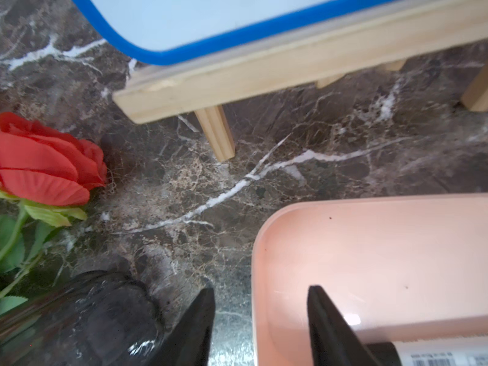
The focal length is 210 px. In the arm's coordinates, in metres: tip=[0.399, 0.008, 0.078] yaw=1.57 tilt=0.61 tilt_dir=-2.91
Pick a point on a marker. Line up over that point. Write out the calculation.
Marker: pixel (473, 351)
Where the gripper would land: (271, 265)
Gap right in the image: about 0.116 m
Gap up in the image: about -0.034 m
Image right, in the arm's axes = (cos(yaw), sin(yaw)) = (cos(1.57), sin(1.57)) = (0.001, 1.000)
Image up, in the arm's axes = (-sin(yaw), cos(yaw)) = (-1.000, 0.001)
Move = gap right * image right + gap up * image up = 0.116 * (0.001, 1.000) + (-0.034) * (-1.000, 0.001) = (0.034, 0.116) m
New position = tip + move = (0.399, 0.008) + (0.034, 0.116) = (0.433, 0.124) m
Length of the move = sqrt(0.034^2 + 0.116^2) = 0.121 m
Lined up before moving (within 0.02 m)? 0.121 >= 0.02, so no
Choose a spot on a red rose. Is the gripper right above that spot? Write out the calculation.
Red rose: pixel (36, 164)
Where the gripper would land: (271, 265)
Gap right in the image: about -0.157 m
Gap up in the image: about 0.066 m
Image right, in the arm's axes = (cos(yaw), sin(yaw)) = (cos(1.57), sin(1.57)) = (0.001, 1.000)
Image up, in the arm's axes = (-sin(yaw), cos(yaw)) = (-1.000, 0.001)
Move = gap right * image right + gap up * image up = -0.157 * (0.001, 1.000) + 0.066 * (-1.000, 0.001) = (-0.066, -0.157) m
New position = tip + move = (0.399, 0.008) + (-0.066, -0.157) = (0.333, -0.149) m
Length of the move = sqrt((-0.066)^2 + (-0.157)^2) = 0.170 m
Lined up (within 0.02 m)? 0.170 >= 0.02, so no
